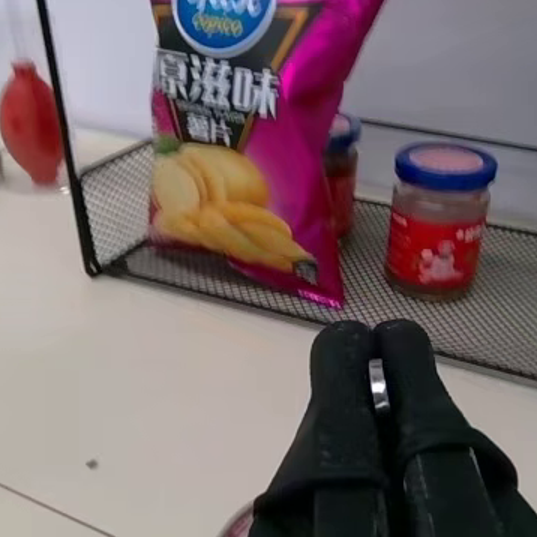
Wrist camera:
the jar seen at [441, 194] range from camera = 33.7 centimeters.
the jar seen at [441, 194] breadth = 5.5 centimeters.
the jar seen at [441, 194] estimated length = 9.6 centimeters.
